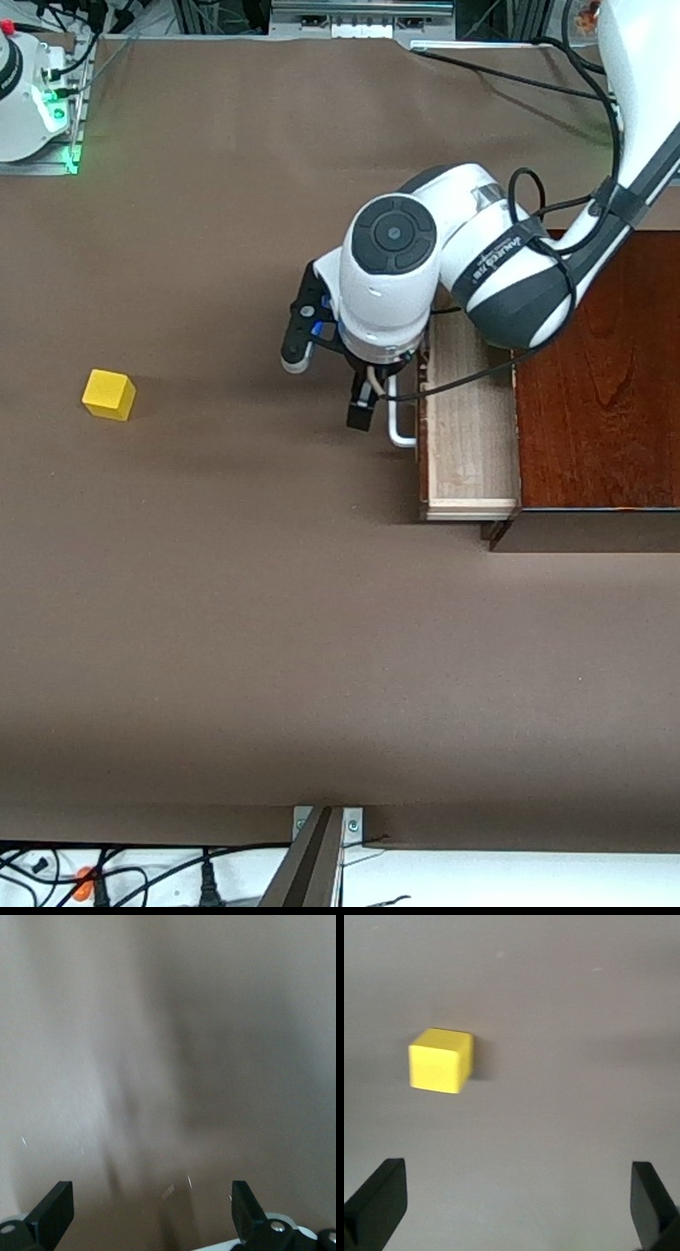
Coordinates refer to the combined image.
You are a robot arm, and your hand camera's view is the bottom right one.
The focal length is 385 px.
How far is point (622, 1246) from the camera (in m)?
0.513
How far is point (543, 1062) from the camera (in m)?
0.423
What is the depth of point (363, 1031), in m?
0.431
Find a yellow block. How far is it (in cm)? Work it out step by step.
Position in the image: (440, 1061)
Edges: (408, 1057), (473, 1063)
Size in the image = sqrt((473 - 408)^2 + (1063 - 1057)^2) = 65 px
Real size ≈ 6.9 cm
Depth = focal length * real size / size in the image = 385 * 6.9 / 65 = 40.9 cm
